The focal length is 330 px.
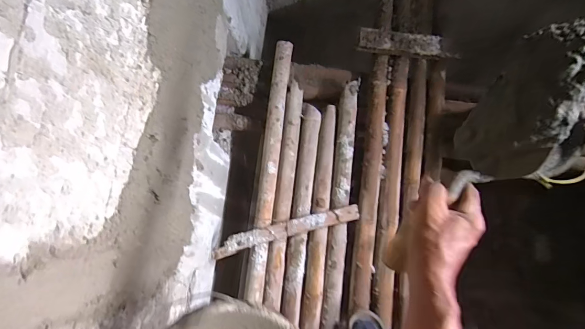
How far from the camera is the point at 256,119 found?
3.495 ft

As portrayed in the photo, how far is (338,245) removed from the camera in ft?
3.131

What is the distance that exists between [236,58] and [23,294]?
0.892 m

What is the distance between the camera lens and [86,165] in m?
0.437

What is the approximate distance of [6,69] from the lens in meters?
0.314

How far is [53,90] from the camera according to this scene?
1.212 ft

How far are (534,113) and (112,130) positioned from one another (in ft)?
1.733

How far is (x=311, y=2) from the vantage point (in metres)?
1.283

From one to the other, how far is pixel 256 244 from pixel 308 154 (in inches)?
11.97

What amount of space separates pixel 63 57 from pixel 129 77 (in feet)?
0.427

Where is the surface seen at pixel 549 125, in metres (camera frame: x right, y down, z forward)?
(0.249, -0.037, 0.320)

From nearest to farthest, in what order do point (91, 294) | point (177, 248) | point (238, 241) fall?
point (91, 294), point (177, 248), point (238, 241)

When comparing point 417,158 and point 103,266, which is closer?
point 103,266

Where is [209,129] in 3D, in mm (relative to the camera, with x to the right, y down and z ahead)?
(-217, -91, 853)

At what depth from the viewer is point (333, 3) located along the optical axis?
4.119ft

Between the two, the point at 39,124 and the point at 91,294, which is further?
the point at 91,294

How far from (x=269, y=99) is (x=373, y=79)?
0.324 meters

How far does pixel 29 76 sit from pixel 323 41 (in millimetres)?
1177

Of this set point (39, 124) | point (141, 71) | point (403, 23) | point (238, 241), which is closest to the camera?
point (39, 124)

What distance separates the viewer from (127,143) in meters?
0.520

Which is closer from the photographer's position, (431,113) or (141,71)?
(141,71)

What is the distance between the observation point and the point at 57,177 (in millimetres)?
393

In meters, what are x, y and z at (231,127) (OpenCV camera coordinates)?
(-0.196, -0.120, 1.060)
